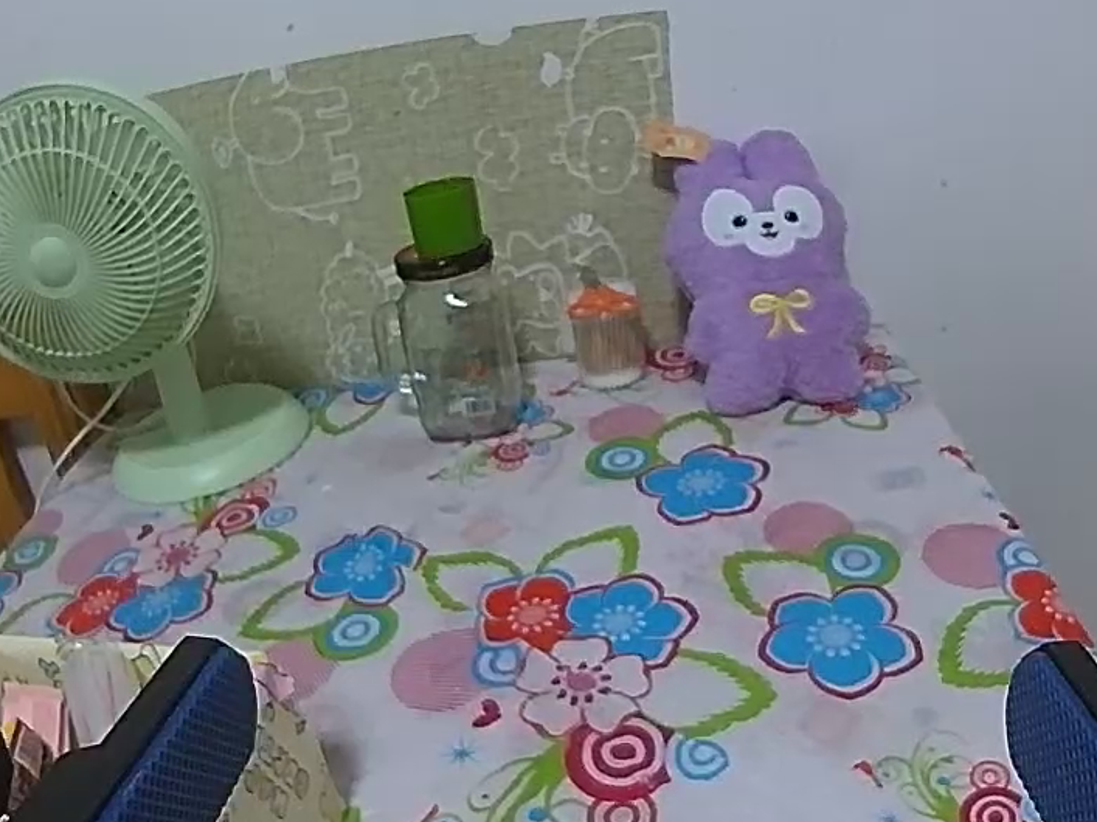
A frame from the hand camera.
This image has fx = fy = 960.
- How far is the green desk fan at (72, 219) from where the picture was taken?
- 533 millimetres
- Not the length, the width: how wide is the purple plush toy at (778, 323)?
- 119 millimetres
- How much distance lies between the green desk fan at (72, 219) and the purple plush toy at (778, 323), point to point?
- 488 millimetres
